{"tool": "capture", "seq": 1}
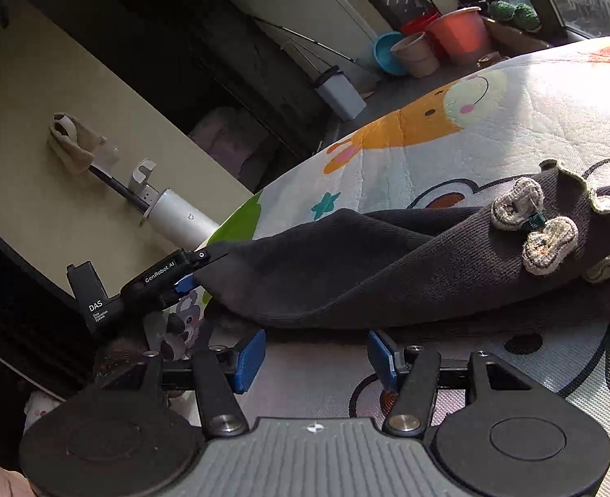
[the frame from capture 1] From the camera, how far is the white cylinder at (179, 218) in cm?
80.5

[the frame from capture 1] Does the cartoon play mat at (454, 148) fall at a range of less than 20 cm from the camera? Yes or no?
no

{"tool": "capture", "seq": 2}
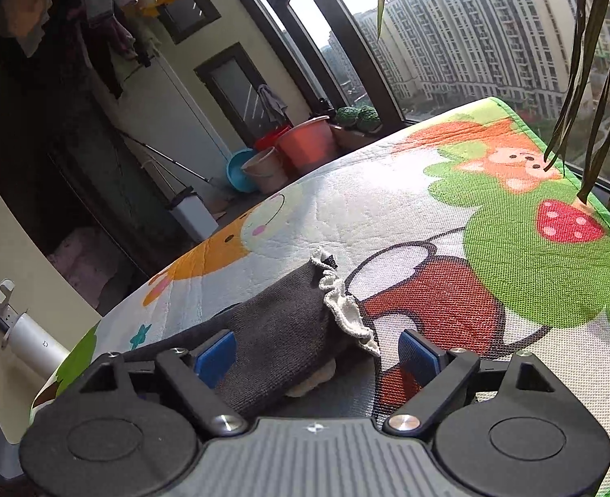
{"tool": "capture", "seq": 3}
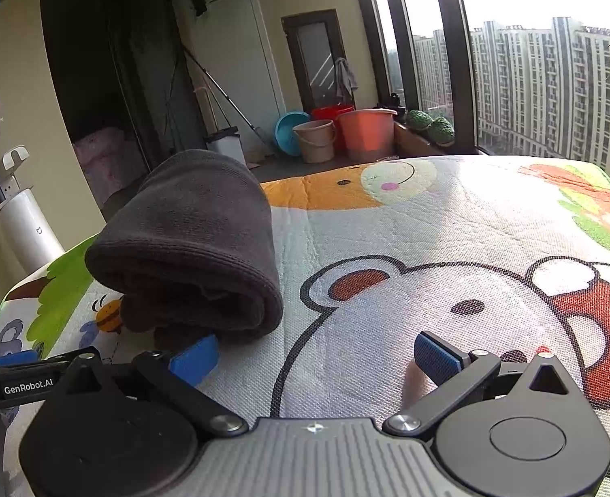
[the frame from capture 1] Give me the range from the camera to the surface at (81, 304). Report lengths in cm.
26.4

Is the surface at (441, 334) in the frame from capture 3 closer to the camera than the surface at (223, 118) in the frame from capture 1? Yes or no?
yes

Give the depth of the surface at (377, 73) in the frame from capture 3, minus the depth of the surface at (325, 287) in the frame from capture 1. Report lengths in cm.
187.0

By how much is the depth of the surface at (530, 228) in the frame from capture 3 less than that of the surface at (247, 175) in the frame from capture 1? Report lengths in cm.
209.1

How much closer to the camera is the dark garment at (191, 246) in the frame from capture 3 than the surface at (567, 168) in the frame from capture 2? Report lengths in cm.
5.0

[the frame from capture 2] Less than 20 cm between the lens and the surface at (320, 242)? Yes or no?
no

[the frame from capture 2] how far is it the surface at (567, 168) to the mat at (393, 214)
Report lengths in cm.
17.9

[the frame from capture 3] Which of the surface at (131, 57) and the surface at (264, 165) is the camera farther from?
surface at (264, 165)

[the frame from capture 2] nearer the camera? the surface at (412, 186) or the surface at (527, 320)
surface at (527, 320)

